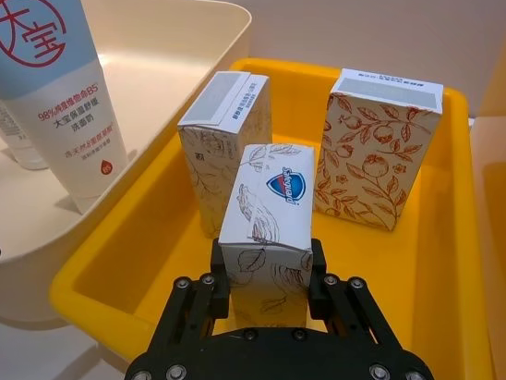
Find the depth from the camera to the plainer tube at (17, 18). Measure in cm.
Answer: 19.0 centimeters.
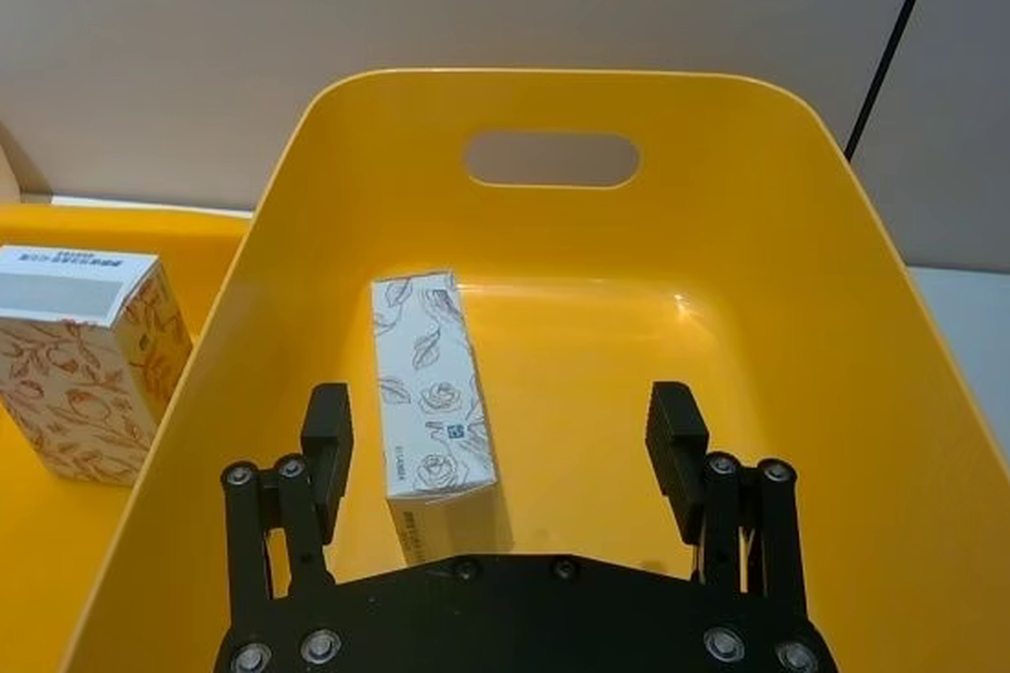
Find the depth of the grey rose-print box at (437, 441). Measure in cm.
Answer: 23.3 centimeters.
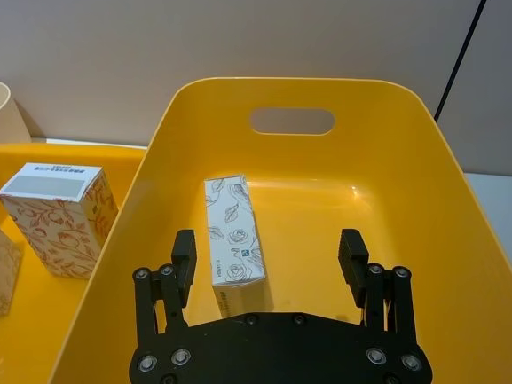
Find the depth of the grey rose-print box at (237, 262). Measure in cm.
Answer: 23.1 centimeters.
